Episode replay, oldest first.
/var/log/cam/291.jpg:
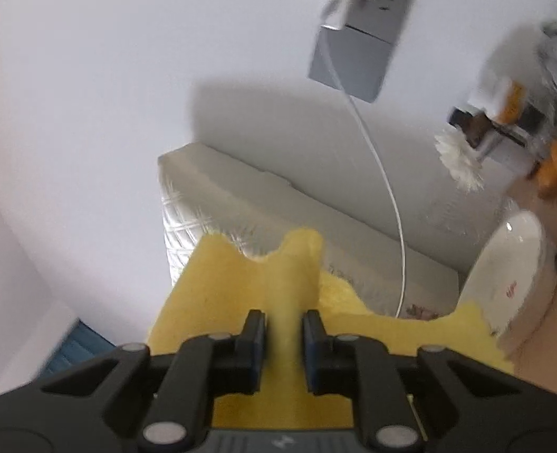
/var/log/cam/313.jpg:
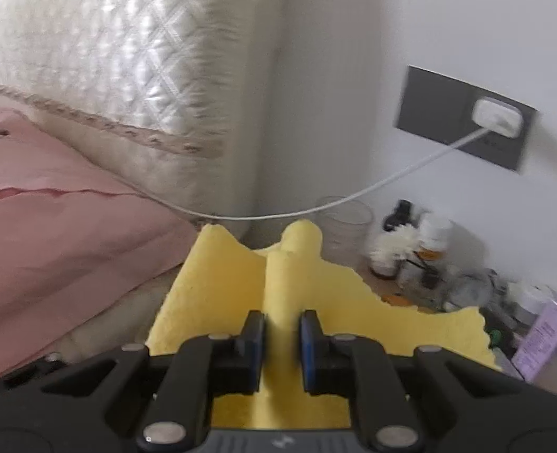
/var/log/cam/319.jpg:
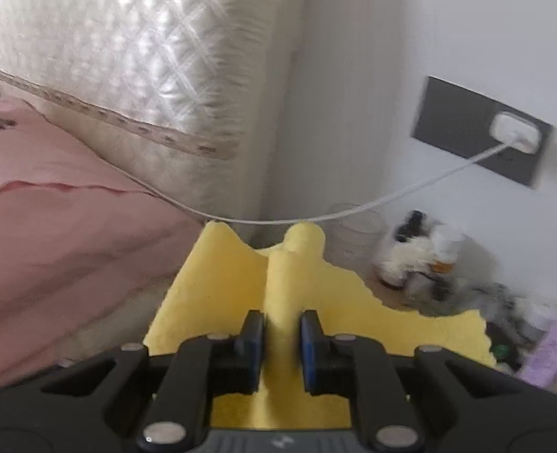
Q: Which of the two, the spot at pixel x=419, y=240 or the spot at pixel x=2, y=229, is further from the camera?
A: Of the spot at pixel x=419, y=240 and the spot at pixel x=2, y=229, the one sitting further away is the spot at pixel x=419, y=240.
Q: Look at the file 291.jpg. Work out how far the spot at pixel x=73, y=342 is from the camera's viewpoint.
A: The depth of the spot at pixel x=73, y=342 is 2525 mm.
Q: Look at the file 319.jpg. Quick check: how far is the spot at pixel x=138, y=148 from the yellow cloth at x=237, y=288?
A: distance from the spot at pixel x=138, y=148 to the yellow cloth at x=237, y=288 is roughly 486 mm
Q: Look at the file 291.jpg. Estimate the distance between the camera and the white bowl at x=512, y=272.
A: The white bowl at x=512, y=272 has a depth from the camera of 306 mm.
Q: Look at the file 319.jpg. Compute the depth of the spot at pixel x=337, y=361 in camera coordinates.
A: Seen from the camera, the spot at pixel x=337, y=361 lies at a depth of 89 mm.
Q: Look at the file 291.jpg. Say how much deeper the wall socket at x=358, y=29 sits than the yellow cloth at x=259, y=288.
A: Compared with the yellow cloth at x=259, y=288, the wall socket at x=358, y=29 is farther from the lens by 258 mm.
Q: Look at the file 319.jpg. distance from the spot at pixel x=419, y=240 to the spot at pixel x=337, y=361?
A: Measured in 3D, the distance from the spot at pixel x=419, y=240 to the spot at pixel x=337, y=361 is 356 mm.
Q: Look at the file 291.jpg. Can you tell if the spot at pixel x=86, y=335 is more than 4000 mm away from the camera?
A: No
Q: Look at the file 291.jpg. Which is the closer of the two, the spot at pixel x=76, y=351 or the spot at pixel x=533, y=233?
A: In the depth comparison of the spot at pixel x=76, y=351 and the spot at pixel x=533, y=233, the closer one is the spot at pixel x=533, y=233.
